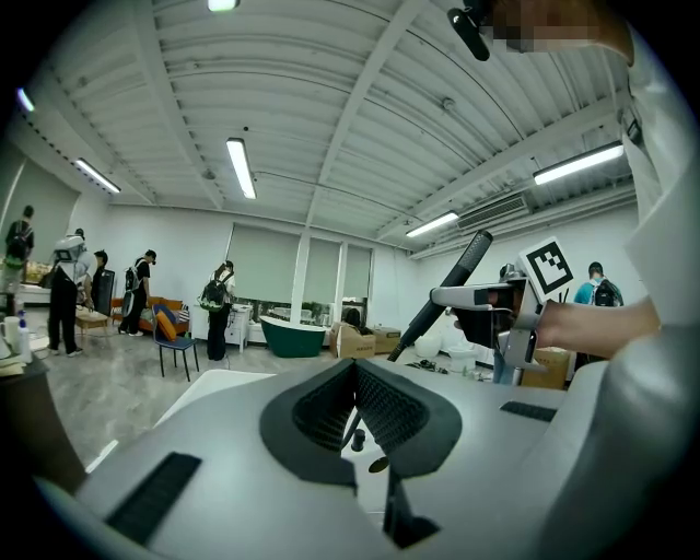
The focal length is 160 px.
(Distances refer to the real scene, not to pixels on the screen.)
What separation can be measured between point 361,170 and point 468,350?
3248 mm

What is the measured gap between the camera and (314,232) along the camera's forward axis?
3574 millimetres

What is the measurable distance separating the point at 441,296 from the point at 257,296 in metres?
3.585

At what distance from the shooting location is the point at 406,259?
14.190 ft

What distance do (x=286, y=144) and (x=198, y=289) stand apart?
10.124ft

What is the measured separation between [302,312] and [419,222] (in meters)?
3.060

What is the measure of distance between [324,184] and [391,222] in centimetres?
166.3

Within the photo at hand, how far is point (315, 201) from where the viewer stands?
2.532 metres

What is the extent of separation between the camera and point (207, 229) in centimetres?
270.4

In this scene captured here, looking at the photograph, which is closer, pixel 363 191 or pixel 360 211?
pixel 363 191

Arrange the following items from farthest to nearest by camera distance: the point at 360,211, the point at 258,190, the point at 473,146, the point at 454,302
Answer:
the point at 360,211 → the point at 258,190 → the point at 473,146 → the point at 454,302

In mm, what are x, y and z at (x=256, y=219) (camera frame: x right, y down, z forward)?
(-2024, -1267, 3113)

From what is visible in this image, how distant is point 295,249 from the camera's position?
347.7cm

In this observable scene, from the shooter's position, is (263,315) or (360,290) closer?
(263,315)

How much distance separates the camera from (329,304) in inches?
143.26

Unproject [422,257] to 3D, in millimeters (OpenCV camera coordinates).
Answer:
(1945, -576, 4265)

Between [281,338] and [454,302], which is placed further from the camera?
[281,338]

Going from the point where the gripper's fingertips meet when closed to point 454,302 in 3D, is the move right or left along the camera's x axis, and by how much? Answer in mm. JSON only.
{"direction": "right", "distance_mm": 116}

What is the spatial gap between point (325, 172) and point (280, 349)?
9.093 feet

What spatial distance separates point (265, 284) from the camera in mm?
3188

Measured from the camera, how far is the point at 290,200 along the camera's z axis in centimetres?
273.2

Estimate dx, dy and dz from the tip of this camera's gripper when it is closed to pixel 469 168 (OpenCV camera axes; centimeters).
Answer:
(145.5, -141.3, 144.1)

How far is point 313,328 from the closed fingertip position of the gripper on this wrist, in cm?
304.5

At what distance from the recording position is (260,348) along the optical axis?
276.3 cm

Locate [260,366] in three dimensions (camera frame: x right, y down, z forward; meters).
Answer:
(-1.334, 1.305, 2.075)

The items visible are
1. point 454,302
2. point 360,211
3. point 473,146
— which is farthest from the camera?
point 360,211

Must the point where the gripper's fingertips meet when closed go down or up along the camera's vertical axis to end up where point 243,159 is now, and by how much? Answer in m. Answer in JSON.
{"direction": "up", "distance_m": 1.347}
